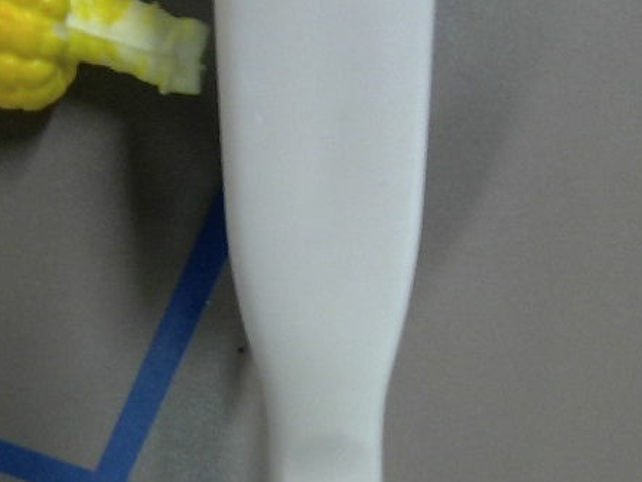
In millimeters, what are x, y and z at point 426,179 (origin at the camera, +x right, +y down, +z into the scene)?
(30, -18, 197)

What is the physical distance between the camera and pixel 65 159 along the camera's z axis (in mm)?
177

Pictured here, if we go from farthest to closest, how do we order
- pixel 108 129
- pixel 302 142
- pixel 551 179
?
pixel 551 179 > pixel 108 129 > pixel 302 142

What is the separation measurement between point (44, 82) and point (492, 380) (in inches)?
6.11

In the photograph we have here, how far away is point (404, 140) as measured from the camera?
0.115 m

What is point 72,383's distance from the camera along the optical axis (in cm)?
18.7

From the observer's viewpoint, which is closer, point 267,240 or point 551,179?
point 267,240

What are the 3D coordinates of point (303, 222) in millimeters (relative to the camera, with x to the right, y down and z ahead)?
(-3, -3, 113)

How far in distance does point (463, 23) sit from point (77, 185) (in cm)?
11.6

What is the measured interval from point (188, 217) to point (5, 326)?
6.0 cm

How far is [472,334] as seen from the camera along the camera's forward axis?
0.209m

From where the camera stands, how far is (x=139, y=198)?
182mm

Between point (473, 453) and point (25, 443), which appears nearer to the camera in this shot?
point (25, 443)

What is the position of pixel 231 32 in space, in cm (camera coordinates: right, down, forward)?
(-1.5, -3.5, 11.2)

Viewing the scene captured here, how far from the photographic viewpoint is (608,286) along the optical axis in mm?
215

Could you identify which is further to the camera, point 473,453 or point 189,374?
point 473,453

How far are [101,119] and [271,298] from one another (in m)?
0.089

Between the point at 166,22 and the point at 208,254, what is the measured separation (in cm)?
6.6

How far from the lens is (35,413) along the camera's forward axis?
186 mm

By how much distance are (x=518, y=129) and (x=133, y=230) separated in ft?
0.376

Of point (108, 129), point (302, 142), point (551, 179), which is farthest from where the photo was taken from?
point (551, 179)

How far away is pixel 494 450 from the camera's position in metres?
0.217

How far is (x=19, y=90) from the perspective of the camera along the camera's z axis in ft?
0.476
